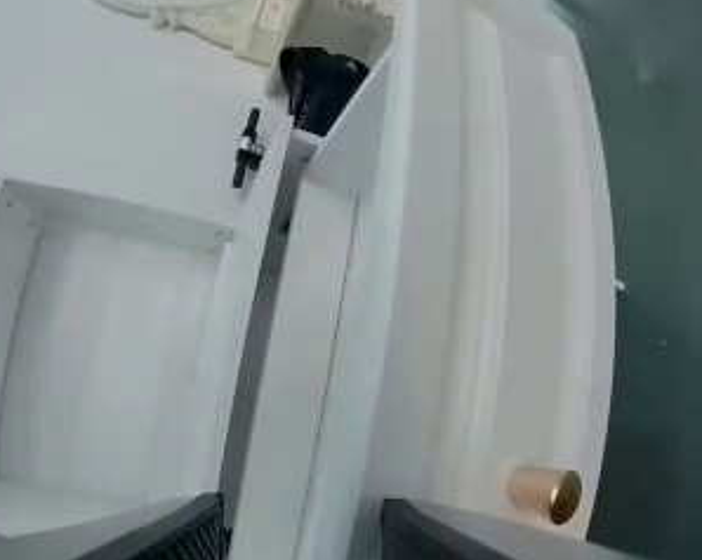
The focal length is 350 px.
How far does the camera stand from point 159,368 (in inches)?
30.59

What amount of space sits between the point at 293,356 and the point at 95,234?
29.41 inches

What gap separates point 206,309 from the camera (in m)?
0.852

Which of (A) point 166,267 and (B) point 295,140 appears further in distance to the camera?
(A) point 166,267

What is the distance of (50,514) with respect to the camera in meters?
0.500

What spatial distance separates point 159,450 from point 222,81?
1.075 metres

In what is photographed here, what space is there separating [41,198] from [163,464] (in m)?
0.691

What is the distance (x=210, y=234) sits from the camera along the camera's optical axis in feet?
2.434

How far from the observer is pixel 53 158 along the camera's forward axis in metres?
0.746

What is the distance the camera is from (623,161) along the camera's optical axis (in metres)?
0.722

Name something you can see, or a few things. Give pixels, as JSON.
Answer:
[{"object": "small round brass knob", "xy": [547, 492]}]

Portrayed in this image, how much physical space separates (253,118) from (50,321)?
2.450 ft

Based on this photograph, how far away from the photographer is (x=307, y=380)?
1.177ft

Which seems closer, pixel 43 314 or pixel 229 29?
pixel 43 314

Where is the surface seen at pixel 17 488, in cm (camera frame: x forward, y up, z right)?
(54.3, -47.9, -79.1)

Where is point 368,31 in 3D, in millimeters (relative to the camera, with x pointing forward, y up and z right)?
(828, 623, 56)

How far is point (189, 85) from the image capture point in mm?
955

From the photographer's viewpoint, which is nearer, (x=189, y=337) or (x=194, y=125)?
(x=189, y=337)
